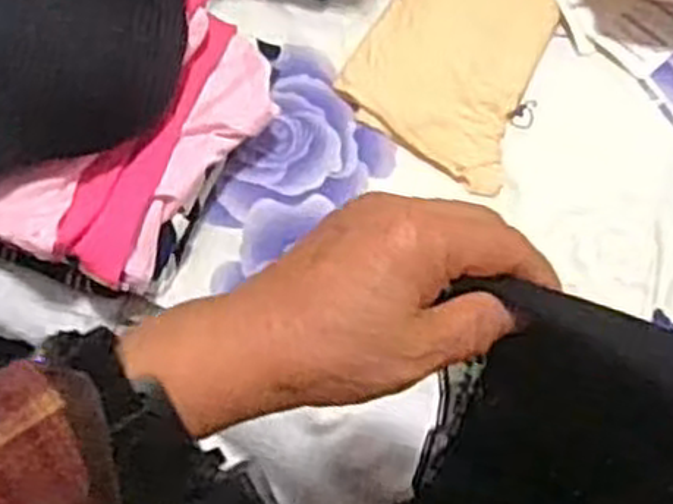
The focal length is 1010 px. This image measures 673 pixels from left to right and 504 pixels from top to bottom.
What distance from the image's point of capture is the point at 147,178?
22.88 inches

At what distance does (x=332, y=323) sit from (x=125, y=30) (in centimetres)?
32.1

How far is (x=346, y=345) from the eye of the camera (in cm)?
33.2

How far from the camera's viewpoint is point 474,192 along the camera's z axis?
2.068ft

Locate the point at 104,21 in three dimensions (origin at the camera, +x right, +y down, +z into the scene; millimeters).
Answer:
(-137, -137, 579)

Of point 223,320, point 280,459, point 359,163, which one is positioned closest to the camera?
point 223,320

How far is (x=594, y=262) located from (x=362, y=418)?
16.3cm

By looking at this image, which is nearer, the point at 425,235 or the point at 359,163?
the point at 425,235

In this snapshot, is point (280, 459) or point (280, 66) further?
point (280, 66)

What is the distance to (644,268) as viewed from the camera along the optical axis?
0.612 m

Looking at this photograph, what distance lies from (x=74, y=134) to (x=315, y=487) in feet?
0.817

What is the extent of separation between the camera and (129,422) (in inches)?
12.68

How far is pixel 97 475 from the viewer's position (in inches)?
12.49

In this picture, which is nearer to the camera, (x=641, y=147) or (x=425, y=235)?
(x=425, y=235)

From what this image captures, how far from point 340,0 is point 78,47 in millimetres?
212

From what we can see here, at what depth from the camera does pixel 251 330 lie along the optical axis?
0.331 metres

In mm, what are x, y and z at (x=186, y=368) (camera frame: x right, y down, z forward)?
(-50, 38, 328)

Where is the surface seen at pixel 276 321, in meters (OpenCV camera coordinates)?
(-0.020, 0.023, 0.332)

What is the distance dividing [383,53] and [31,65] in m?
0.233

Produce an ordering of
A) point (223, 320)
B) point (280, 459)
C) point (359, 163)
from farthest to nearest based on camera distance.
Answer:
point (359, 163)
point (280, 459)
point (223, 320)

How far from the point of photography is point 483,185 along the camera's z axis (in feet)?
2.078

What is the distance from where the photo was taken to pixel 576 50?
2.222ft

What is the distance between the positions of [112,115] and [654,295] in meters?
0.332
